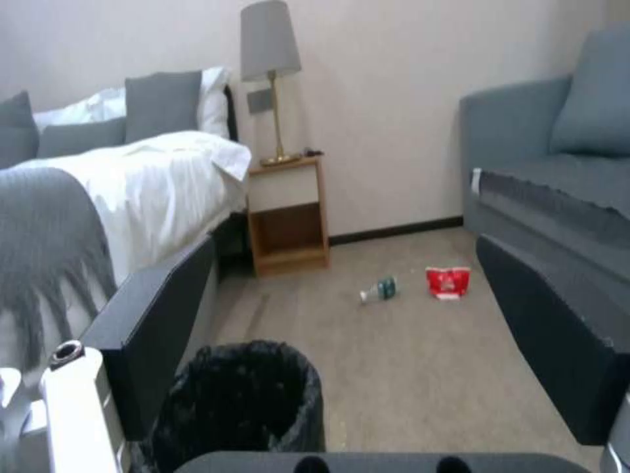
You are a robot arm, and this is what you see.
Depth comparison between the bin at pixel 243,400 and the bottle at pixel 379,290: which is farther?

The bottle sits farther back.

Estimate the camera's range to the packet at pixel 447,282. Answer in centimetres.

That's 124 cm.

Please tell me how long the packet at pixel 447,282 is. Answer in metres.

My estimate is 0.15 m.

